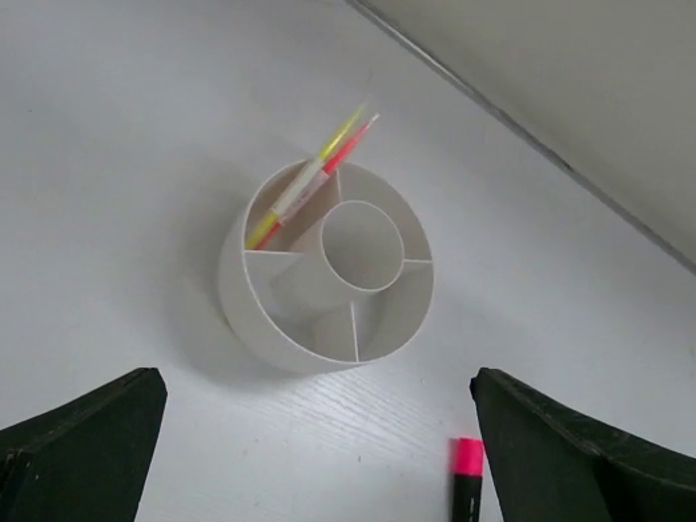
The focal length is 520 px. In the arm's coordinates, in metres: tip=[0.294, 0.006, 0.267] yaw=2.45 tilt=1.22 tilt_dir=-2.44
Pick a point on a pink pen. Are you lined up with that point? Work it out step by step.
Pink pen: pixel (312, 187)
Going straight down, the gripper lands at: (170, 436)
Error right in the image ≈ 0.064 m
Error up in the image ≈ 0.162 m
Image right, in the arm's axes = (cos(yaw), sin(yaw)) = (cos(2.45), sin(2.45)) = (-0.770, 0.638)
Image up, in the arm's axes = (-sin(yaw), cos(yaw)) = (-0.638, -0.770)
Move = error right · image right + error up · image up = 0.064 · (-0.770, 0.638) + 0.162 · (-0.638, -0.770) = (-0.153, -0.084) m
New position = tip + move = (0.294, 0.006) + (-0.153, -0.084) = (0.141, -0.078) m
Length of the move = √((-0.153)² + (-0.084)²) = 0.175 m
Lined up (within 0.02 m)? 0.175 ≥ 0.02, so no
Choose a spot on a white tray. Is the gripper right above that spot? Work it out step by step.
White tray: pixel (256, 308)
Going straight down, the gripper lands at: (170, 436)
Error right in the image ≈ 0.030 m
Error up in the image ≈ 0.073 m
Image right, in the arm's axes = (cos(yaw), sin(yaw)) = (cos(2.45), sin(2.45)) = (-0.770, 0.638)
Image up, in the arm's axes = (-sin(yaw), cos(yaw)) = (-0.638, -0.770)
Move = error right · image right + error up · image up = 0.030 · (-0.770, 0.638) + 0.073 · (-0.638, -0.770) = (-0.070, -0.037) m
New position = tip + move = (0.294, 0.006) + (-0.070, -0.037) = (0.224, -0.031) m
Length of the move = √((-0.070)² + (-0.037)²) = 0.079 m
Lined up (within 0.02 m)? 0.079 ≥ 0.02, so no
